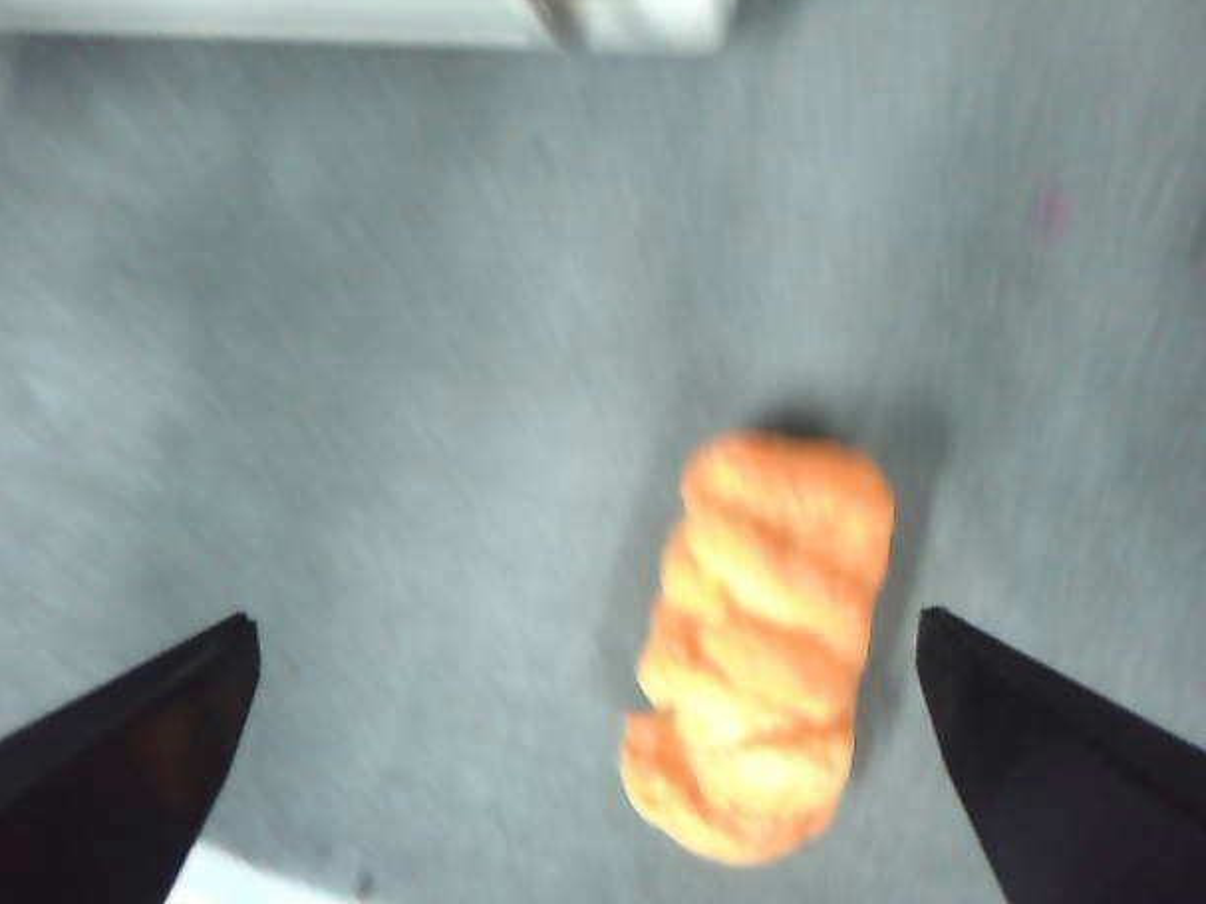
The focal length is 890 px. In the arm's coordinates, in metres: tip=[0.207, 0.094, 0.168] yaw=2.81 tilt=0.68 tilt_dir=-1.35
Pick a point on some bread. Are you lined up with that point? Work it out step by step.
Bread: at (759, 646)
Where the gripper would land if lowered straight down: (764, 622)
Error right in the image ≈ -0.001 m
Error up in the image ≈ -0.006 m
Image right, in the arm's axes = (cos(yaw), sin(yaw)) = (cos(2.81), sin(2.81)) = (-0.946, 0.326)
Image up, in the arm's axes = (-sin(yaw), cos(yaw)) = (-0.326, -0.946)
Move = error right * image right + error up * image up = -0.001 * (-0.946, 0.326) + (-0.006) * (-0.326, -0.946) = (0.003, 0.005) m
New position = tip + move = (0.207, 0.094) + (0.003, 0.005) = (0.210, 0.099) m
Length of the move = sqrt(0.003^2 + 0.005^2) = 0.006 m
Lined up (within 0.02 m)? 0.006 < 0.02, so yes
